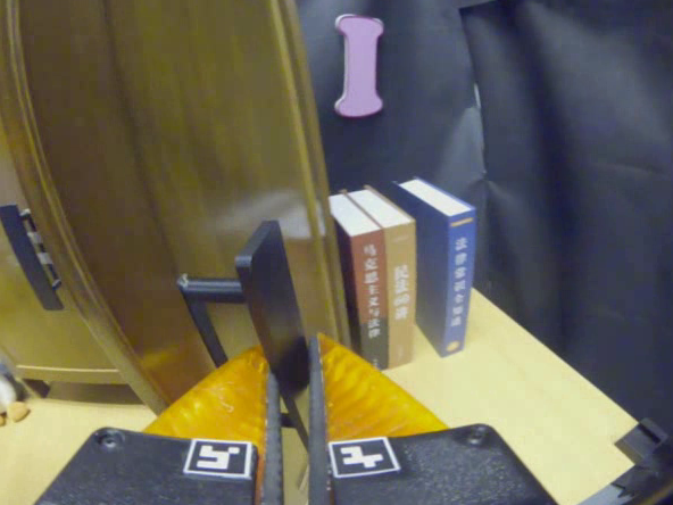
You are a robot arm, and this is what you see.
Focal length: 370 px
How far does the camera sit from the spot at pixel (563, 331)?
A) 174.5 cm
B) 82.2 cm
B

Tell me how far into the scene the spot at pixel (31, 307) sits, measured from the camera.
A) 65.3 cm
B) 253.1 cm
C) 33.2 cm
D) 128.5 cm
C

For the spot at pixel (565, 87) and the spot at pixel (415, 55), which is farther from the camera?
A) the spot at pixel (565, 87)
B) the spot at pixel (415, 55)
B

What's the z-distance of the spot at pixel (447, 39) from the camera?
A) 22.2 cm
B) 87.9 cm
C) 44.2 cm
B

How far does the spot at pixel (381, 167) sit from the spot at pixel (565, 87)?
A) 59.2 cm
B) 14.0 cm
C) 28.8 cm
A

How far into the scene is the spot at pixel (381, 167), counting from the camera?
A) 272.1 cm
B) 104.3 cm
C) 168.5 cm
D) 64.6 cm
B

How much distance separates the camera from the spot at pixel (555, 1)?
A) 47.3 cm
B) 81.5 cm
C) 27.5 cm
A

